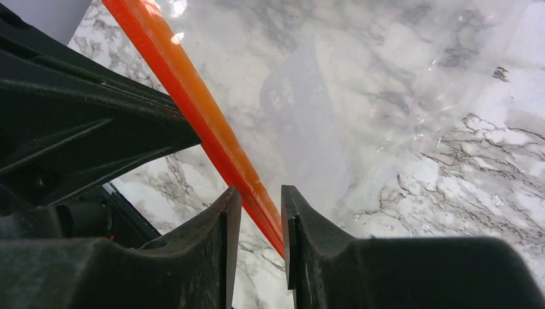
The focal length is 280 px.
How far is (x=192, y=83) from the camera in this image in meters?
0.10

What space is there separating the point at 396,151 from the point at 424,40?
121 mm

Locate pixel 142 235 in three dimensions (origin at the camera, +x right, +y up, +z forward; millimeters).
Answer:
(-180, -108, 378)

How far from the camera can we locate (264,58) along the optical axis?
0.35m

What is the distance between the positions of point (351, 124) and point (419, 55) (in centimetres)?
10.0

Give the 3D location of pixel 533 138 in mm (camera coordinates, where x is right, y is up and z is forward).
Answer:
(243, 17, 258)

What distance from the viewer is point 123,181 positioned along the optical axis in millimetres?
400

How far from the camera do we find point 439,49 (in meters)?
0.29

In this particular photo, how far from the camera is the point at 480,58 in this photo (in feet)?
0.90

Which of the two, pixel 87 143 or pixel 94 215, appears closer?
pixel 87 143

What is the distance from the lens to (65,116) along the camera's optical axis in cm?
10.5

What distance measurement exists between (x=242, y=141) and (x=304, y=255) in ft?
0.97

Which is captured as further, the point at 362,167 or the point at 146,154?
the point at 362,167

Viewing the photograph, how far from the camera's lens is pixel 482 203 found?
267 mm

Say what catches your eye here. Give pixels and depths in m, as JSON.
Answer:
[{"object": "zipper strip", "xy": [212, 128], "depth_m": 0.113}]

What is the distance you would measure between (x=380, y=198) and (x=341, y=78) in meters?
0.14

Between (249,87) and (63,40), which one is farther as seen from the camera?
(63,40)

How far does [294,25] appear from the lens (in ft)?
1.11
